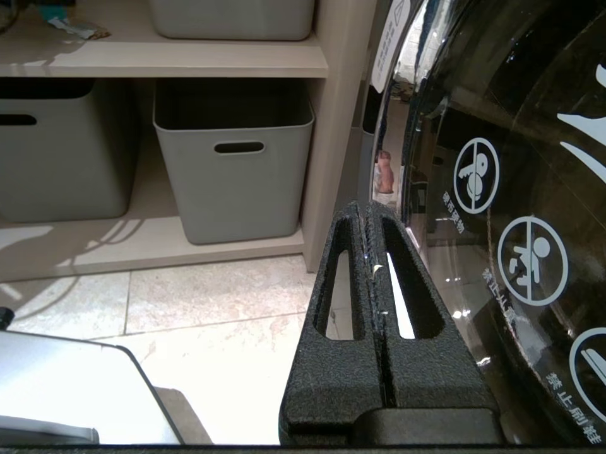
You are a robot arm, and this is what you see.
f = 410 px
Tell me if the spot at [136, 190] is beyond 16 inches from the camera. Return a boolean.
true

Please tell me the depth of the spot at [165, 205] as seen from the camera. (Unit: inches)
38

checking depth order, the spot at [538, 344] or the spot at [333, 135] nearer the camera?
spot at [538, 344]

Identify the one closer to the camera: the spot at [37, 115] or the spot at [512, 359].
spot at [512, 359]

